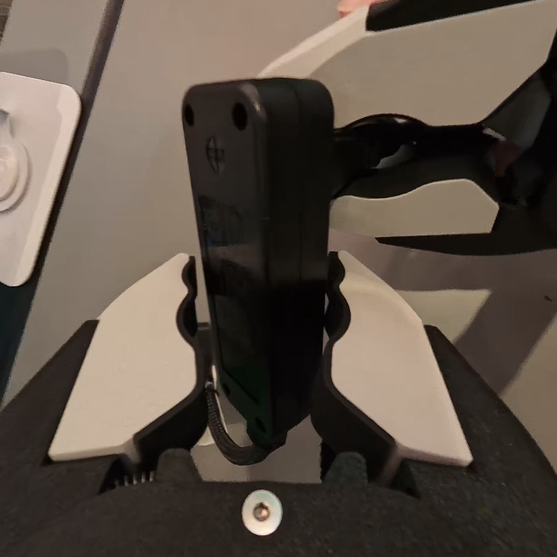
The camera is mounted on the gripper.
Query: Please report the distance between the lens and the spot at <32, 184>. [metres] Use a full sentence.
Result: In camera coordinates, the spot at <32, 184> has a depth of 0.356 m.
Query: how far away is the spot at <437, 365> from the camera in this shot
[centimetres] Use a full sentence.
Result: The camera sees the spot at <437, 365> at a depth of 8.1 cm.
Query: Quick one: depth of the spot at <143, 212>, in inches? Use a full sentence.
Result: The distance between the lens and the spot at <143, 212> is 12.3 in.
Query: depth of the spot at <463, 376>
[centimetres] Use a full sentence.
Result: The depth of the spot at <463, 376> is 7.8 cm.
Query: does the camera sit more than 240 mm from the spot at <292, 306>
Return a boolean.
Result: false
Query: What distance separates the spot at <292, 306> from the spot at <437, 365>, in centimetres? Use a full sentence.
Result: The distance separating the spot at <292, 306> and the spot at <437, 365> is roughly 4.2 cm.
